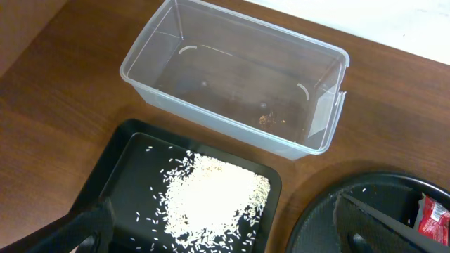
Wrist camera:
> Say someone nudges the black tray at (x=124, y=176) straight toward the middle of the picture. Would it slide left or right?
Right
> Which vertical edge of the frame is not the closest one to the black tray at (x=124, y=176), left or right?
Right
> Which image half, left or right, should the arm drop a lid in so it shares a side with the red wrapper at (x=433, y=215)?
Right
